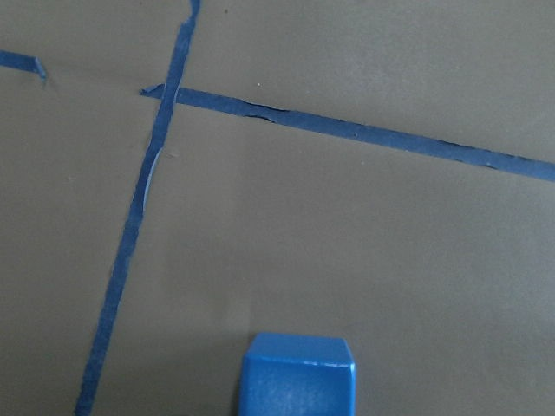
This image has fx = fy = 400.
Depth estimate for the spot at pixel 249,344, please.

224 millimeters

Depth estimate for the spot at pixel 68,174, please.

242 millimeters

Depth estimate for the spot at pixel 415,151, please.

227 millimeters

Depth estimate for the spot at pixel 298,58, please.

238 millimeters

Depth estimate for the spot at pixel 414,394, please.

215 millimeters

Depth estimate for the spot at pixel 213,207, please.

233 millimeters

